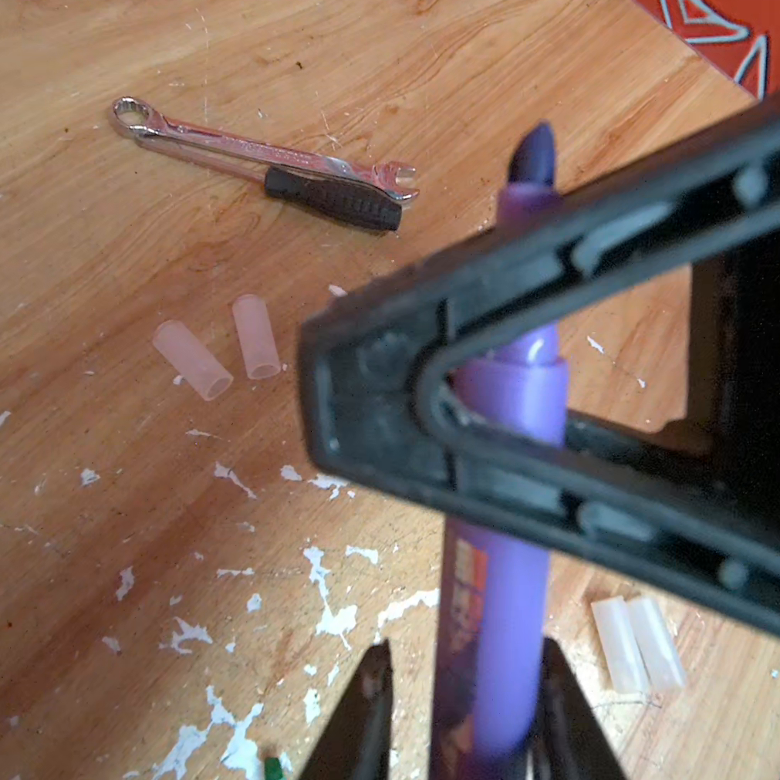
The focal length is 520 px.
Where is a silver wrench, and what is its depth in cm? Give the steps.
Position in the image: (262, 155)
Edges: (112, 116), (418, 191)
Span in pixels = √((418 − 112)² + (191 − 116)²) = 315 px
True span ≈ 16.9 cm
Depth = focal length × true span / span in pixels = 520 × 16.9 / 315 = 27.9 cm
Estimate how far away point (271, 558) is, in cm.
22.2
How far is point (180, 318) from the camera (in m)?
0.252
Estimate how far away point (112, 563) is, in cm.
20.8
